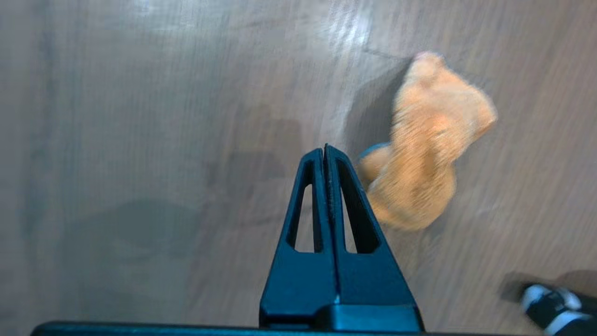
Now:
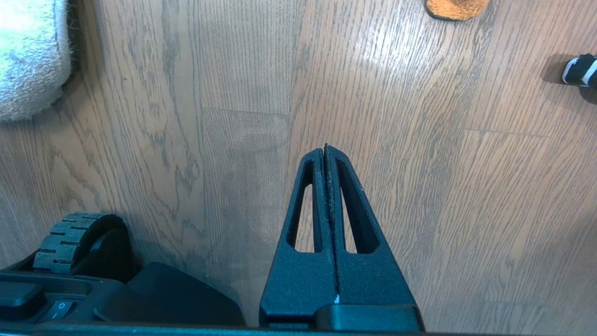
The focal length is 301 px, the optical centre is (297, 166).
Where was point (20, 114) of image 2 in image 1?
out of view
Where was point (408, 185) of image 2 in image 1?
out of view
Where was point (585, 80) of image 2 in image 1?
[547, 329]
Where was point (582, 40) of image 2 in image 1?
[538, 254]
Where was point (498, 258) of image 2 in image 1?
out of view
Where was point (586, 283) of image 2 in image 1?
out of view
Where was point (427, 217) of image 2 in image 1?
out of view
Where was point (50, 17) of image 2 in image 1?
out of view
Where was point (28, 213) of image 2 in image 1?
out of view
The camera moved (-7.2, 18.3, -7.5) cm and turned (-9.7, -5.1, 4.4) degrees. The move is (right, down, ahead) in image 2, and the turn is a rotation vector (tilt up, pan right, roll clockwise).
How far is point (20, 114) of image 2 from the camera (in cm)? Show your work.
Match in image 1: out of view, so can't triangulate
Depth by eye ~ 39.0 cm
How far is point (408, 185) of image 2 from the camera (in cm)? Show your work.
Match in image 1: out of view, so can't triangulate
Depth by eye ~ 46.2 cm
